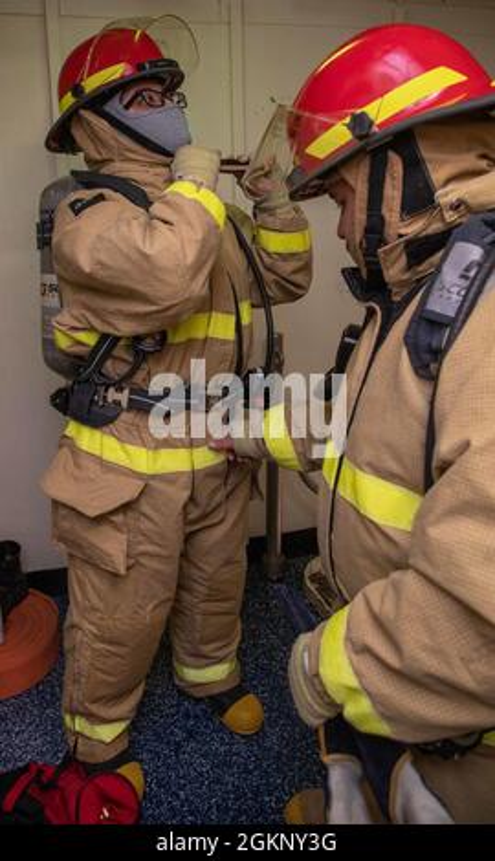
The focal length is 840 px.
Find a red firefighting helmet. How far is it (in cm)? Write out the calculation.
Position in the image: (110, 70)
Edge pixels: (46, 136), (180, 19)
Size in pixels = sqrt((180 - 46)^2 + (136 - 19)^2) = 178 px
Real size ≈ 39.4 cm
Depth = focal length * real size / size in pixels = 840 * 39.4 / 178 = 185.9 cm
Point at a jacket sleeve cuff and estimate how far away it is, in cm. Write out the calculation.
Position in the image: (347, 678)
Edge pixels: (327, 623), (367, 731)
Size in pixels = sqrt((367 - 327)^2 + (731 - 623)^2) = 115 px
Real size ≈ 16.9 cm
Depth = focal length * real size / size in pixels = 840 * 16.9 / 115 = 123.4 cm
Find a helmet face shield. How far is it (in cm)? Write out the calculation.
Position in the image: (297, 149)
Edge pixels: (283, 176), (316, 114)
Size in pixels = sqrt((316 - 283)^2 + (176 - 114)^2) = 70 px
Real size ≈ 13.1 cm
Depth = focal length * real size / size in pixels = 840 * 13.1 / 70 = 157.2 cm
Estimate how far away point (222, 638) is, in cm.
221.2
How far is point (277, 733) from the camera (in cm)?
215.0
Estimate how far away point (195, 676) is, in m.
2.220
